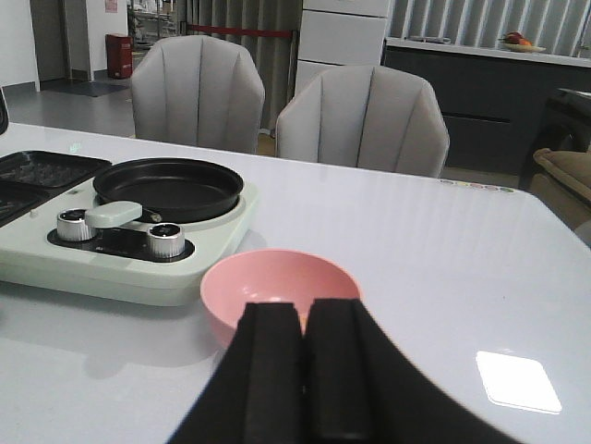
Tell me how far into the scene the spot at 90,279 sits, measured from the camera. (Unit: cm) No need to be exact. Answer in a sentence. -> The z-distance from the camera to the spot at 90,279 is 39 centimetres.
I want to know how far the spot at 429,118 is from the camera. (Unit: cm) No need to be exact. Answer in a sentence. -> Along the camera's viewing axis, the spot at 429,118 is 121 centimetres out.
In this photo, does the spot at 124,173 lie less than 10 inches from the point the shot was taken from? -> no
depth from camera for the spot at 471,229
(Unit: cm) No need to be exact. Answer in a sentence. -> The spot at 471,229 appears at a camera distance of 68 centimetres.
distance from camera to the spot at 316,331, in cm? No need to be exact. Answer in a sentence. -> The range from the camera to the spot at 316,331 is 10 centimetres.
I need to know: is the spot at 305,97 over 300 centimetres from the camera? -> no
